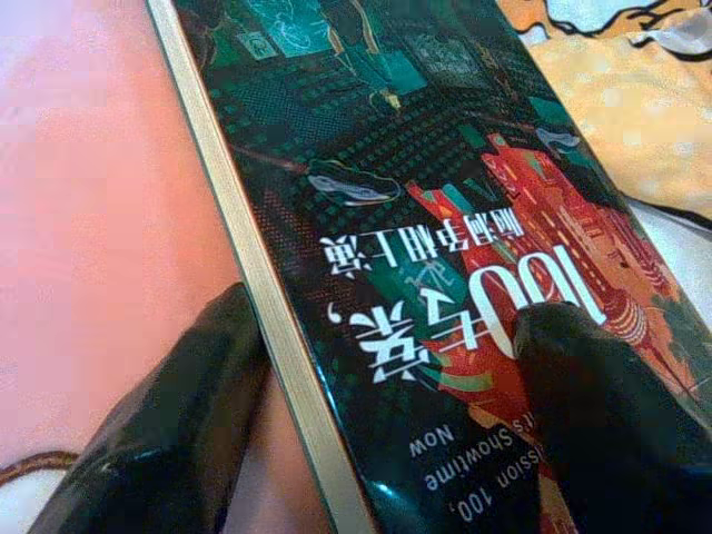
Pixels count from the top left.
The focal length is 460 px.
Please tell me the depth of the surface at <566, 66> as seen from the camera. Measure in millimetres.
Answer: 285
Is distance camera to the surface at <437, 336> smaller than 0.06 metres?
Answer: No
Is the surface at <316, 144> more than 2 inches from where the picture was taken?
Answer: Yes
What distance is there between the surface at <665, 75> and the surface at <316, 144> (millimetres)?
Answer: 284
